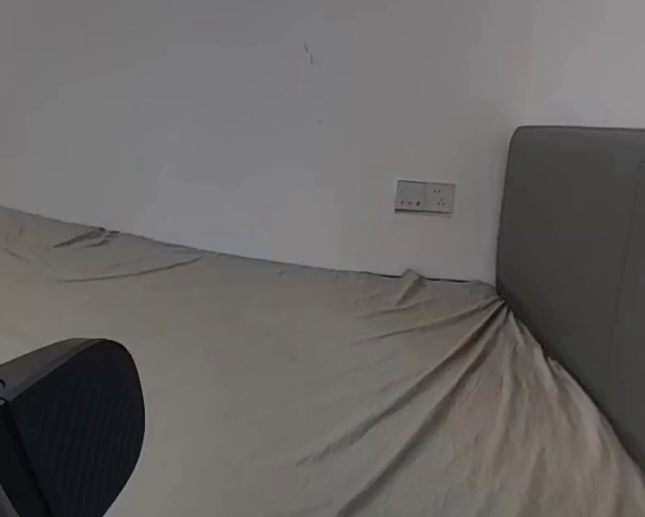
Prompt: Find the distance between pixel x=487, y=98 and the camera. Measure in meters. Answer in a sentence.
Response: It's 1.29 m away.

Prompt: i need the depth for pixel x=398, y=206
Measure in meters. Answer in a sentence.
Response: It's roughly 1.41 m from the lens.

Prompt: distance between pixel x=190, y=127 and pixel x=398, y=206 in meters? Tell me briefly.
Response: Approximately 0.69 m.

Prompt: How far does the camera sit from pixel x=308, y=90 in meters? Tell me briefly.
Response: Close to 1.33 m.

Prompt: Report the depth value at pixel x=407, y=3. Measure in meters. Tell me briefly.
Response: Roughly 1.22 m.

Prompt: Range to pixel x=55, y=94 in meters? Answer in a sentence.
Response: I'd estimate 1.40 m.

Prompt: How far is pixel x=348, y=74 from me, looking through this camera in meters? Tell me briefly.
Response: Roughly 1.30 m.

Prompt: Measure pixel x=407, y=3 to pixel x=55, y=94, straight line. Measure in meters. Tell me briefly.
Response: Around 1.23 m, point to point.

